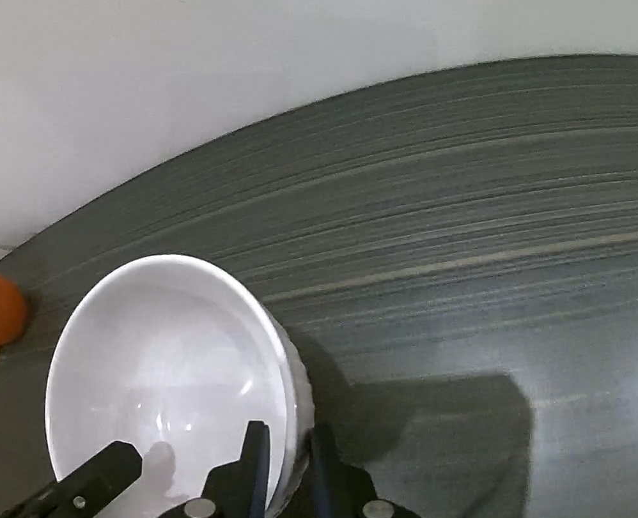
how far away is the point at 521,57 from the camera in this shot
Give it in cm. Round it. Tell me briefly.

The camera sees the point at 521,57 at a depth of 22 cm.

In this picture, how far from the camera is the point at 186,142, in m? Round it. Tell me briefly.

Along the camera's viewing axis, the point at 186,142 is 0.29 m out.

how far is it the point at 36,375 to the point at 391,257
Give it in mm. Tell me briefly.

The estimated distance from the point at 391,257 to the point at 36,375 is 312 mm.

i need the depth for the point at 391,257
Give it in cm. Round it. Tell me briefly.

The point at 391,257 sits 20 cm from the camera.

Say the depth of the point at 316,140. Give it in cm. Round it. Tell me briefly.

The distance between the lens and the point at 316,140 is 25 cm.

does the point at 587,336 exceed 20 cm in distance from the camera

no

